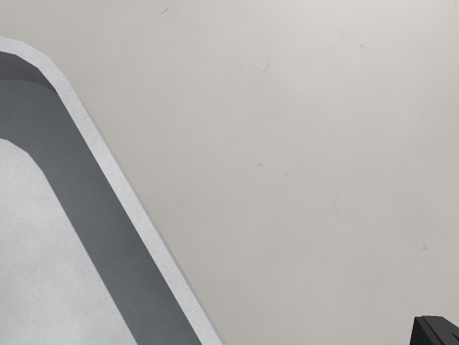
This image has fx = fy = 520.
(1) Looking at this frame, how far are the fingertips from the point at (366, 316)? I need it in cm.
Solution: approx. 10.5 centimeters
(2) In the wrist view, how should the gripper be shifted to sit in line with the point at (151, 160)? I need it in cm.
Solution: left 1.6 centimeters, then up 0.8 centimeters
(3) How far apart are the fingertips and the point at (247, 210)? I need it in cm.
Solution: approx. 9.5 centimeters
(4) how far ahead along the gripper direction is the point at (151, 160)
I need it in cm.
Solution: approx. 10.4 centimeters
